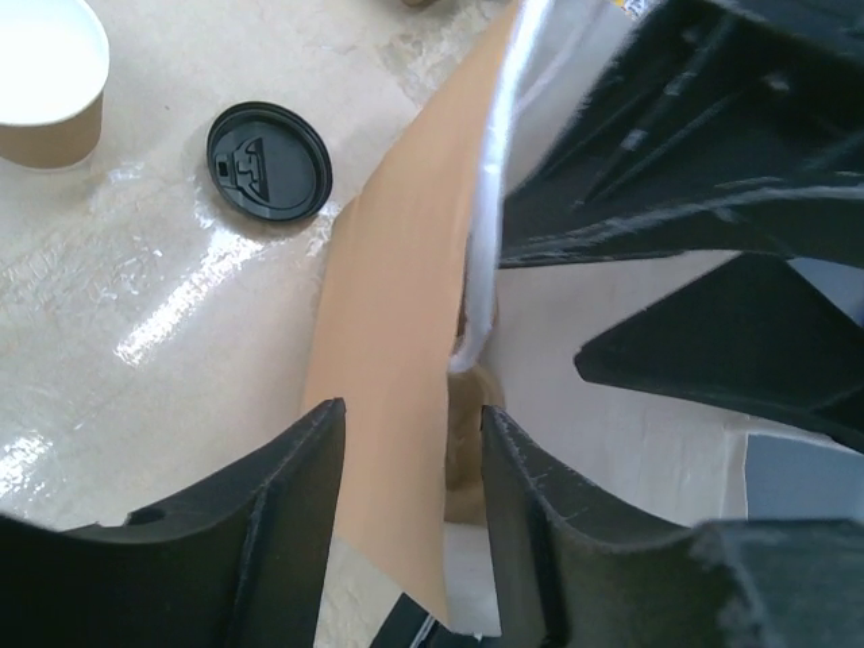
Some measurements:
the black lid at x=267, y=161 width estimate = 3.4 inches
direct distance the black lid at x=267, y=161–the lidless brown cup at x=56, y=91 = 5.5 inches
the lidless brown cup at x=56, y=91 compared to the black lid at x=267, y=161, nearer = the lidless brown cup
